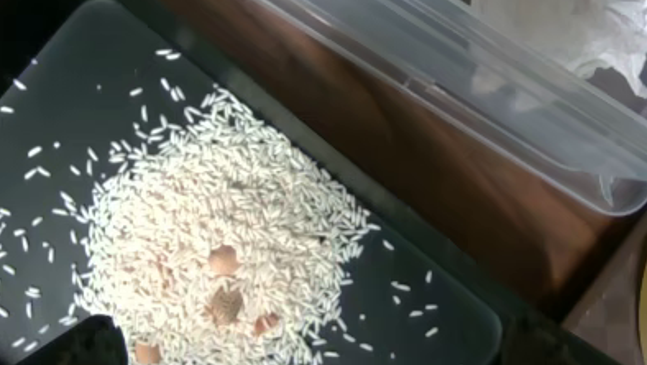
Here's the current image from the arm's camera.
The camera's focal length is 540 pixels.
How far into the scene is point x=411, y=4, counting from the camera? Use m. Its depth is about 0.150 metres.
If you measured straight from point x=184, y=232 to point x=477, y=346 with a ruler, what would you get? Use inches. Estimated: 5.7 inches.
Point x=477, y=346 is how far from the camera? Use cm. Roughly 25.4 centimetres from the viewpoint.
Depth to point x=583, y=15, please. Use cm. Around 21.2 centimetres.
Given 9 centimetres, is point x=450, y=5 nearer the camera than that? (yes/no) no
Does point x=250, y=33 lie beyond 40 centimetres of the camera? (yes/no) no
